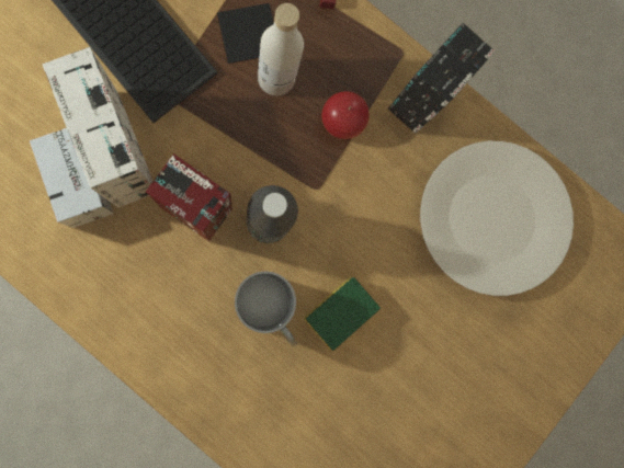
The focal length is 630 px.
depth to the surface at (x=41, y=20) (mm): 973
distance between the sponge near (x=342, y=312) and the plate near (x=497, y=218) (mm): 297
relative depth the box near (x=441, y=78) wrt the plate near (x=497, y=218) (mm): -162
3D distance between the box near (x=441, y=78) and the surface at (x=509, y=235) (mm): 301
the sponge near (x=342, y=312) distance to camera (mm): 949
